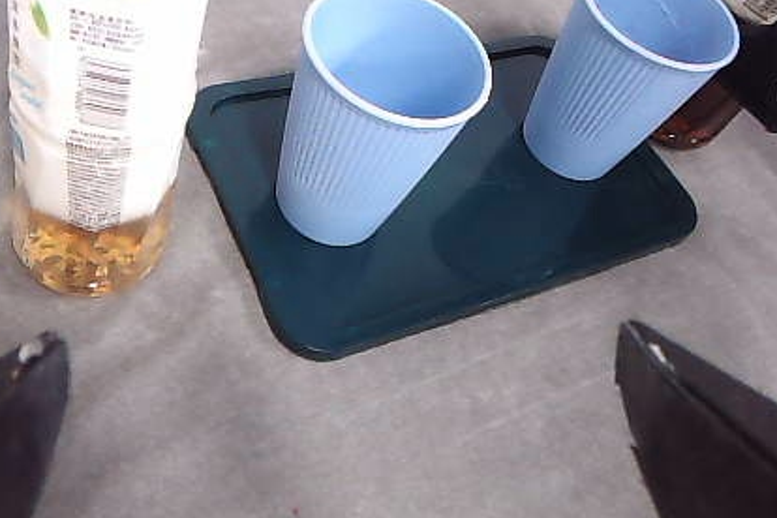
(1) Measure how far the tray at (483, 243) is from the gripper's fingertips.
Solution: ~12.8 in
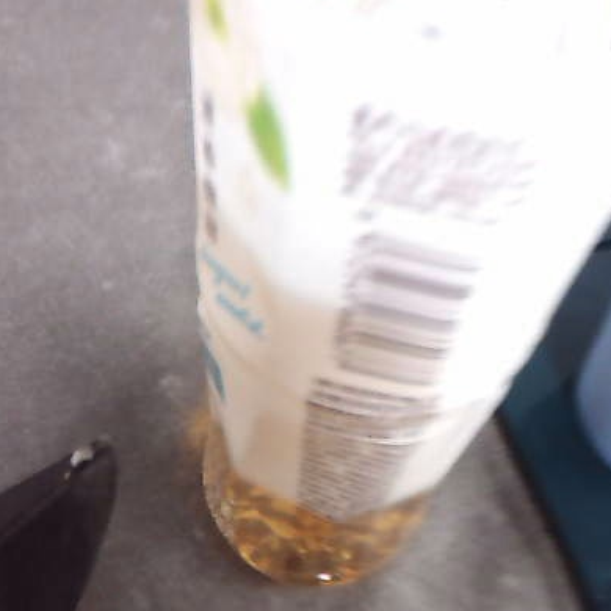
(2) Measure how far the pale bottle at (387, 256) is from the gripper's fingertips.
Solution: ~2.0 in
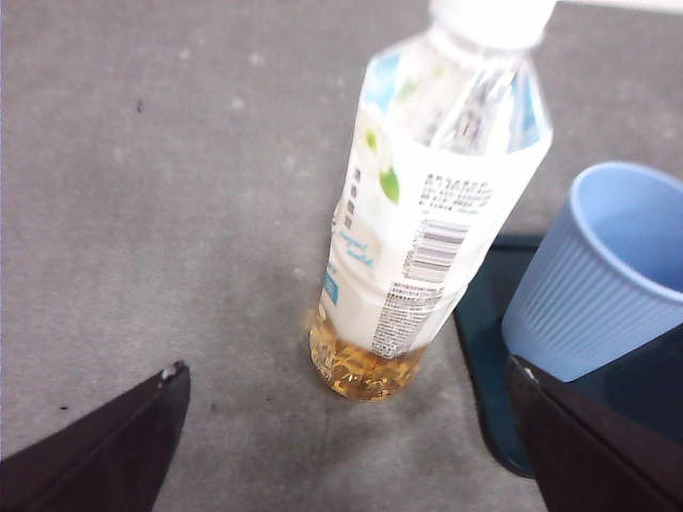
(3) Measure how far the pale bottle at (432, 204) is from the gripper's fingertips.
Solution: ~2.4 in
